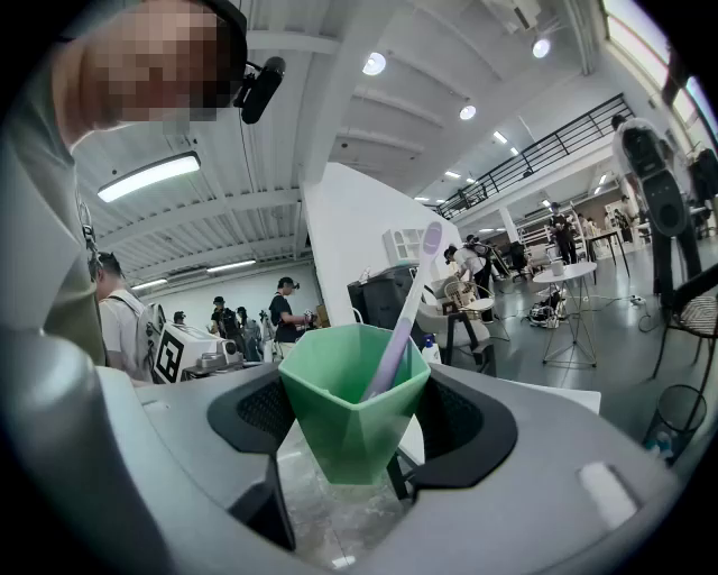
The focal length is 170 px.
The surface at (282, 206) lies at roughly eight feet from the camera.
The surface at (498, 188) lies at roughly fourteen feet from the camera.
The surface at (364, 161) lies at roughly seventeen feet from the camera.
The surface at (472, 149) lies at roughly fourteen feet from the camera.
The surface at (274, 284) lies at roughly fourteen feet from the camera.
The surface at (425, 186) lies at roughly twenty feet from the camera.
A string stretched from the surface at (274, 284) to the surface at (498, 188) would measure twenty-five feet.
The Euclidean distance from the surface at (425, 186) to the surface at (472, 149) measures seven feet.
